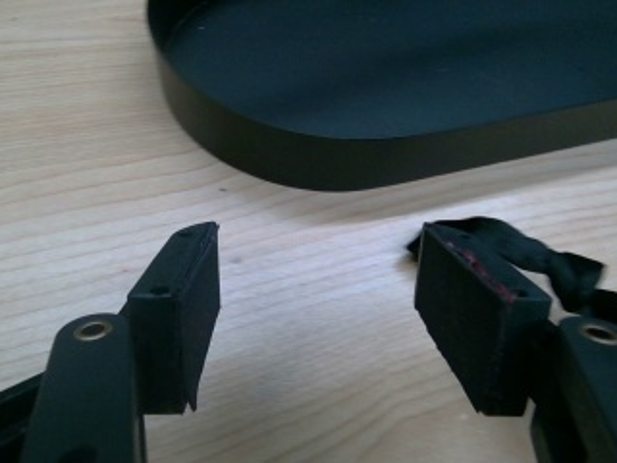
**Out of the surface at x=178, y=170 and the surface at x=587, y=27, which one is the farther away? Answer in JSON.**
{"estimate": "surface at x=587, y=27"}

**What's the range from the camera to the surface at x=99, y=41, in metres? Answer in JSON.**
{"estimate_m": 0.20}

**Let me know the depth of the surface at x=600, y=24. Report lengths in metres. Answer in JSON.**
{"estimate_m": 0.24}

**Report the depth value at the surface at x=83, y=242. Report lengths in metres. Answer in JSON.**
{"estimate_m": 0.14}

